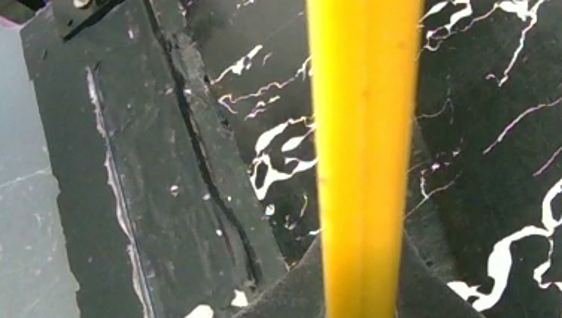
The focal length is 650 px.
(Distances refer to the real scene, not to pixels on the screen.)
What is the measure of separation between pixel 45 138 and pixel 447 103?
0.333 m

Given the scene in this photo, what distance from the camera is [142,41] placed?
51.3 cm

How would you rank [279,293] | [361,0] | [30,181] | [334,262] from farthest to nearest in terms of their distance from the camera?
[30,181]
[279,293]
[334,262]
[361,0]

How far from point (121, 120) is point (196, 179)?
95 millimetres

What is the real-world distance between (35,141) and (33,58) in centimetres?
8.3

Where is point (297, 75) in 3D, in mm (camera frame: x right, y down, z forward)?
(12, -54, 418)

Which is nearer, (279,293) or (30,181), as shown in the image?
(279,293)

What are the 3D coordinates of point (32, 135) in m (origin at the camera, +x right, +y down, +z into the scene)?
(-0.196, -0.020, 0.549)

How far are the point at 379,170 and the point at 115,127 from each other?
45.5 cm

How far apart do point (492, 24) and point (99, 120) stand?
0.991ft

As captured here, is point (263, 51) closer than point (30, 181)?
Yes

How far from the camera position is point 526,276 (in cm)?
29.9

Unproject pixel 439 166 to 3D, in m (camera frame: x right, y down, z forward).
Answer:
(0.086, 0.004, 0.343)

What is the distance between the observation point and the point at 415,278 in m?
0.101

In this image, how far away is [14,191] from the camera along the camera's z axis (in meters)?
0.537

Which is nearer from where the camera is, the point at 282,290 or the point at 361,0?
the point at 361,0

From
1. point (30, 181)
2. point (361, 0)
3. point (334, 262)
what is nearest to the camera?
point (361, 0)

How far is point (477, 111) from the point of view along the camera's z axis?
0.340 m

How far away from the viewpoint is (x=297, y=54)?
424 millimetres

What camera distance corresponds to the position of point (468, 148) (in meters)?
0.337

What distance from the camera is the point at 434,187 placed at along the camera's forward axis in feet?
1.118

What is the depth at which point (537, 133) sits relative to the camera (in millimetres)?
318

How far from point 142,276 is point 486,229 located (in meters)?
0.228
